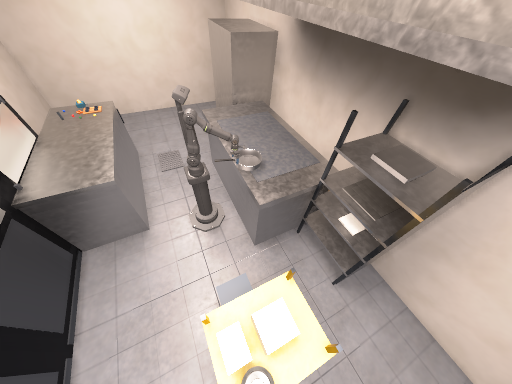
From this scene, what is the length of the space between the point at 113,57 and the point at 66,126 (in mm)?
2163

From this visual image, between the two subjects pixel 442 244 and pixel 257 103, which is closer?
pixel 442 244

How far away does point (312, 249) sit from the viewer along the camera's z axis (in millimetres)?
2354

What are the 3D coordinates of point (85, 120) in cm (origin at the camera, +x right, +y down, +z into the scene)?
(-209.3, -87.8, 231.0)

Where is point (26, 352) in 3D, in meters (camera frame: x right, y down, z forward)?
(-1.535, 1.073, 1.258)

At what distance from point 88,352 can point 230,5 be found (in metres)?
5.22

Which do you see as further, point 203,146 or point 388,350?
point 203,146

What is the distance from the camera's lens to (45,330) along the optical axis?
56.27 inches

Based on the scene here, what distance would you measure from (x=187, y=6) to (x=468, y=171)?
4725 mm

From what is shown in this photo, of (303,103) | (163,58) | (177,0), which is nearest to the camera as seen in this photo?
(303,103)

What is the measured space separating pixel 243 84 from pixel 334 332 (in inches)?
128.16

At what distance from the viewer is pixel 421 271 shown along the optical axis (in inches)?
68.88

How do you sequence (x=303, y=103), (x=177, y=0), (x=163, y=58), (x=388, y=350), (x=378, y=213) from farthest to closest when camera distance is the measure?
(x=163, y=58)
(x=177, y=0)
(x=303, y=103)
(x=388, y=350)
(x=378, y=213)

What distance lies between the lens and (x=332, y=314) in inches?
75.17

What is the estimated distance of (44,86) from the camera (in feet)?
10.95

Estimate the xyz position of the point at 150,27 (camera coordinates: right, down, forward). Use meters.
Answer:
(-1.909, -2.977, 3.405)

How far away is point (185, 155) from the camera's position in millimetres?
3375

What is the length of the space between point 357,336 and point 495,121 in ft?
6.48

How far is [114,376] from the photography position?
5.022 ft

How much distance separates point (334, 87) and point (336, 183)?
107.8cm

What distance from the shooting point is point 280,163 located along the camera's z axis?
6.469ft

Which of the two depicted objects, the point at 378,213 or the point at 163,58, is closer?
the point at 378,213

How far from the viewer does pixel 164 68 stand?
154.11 inches
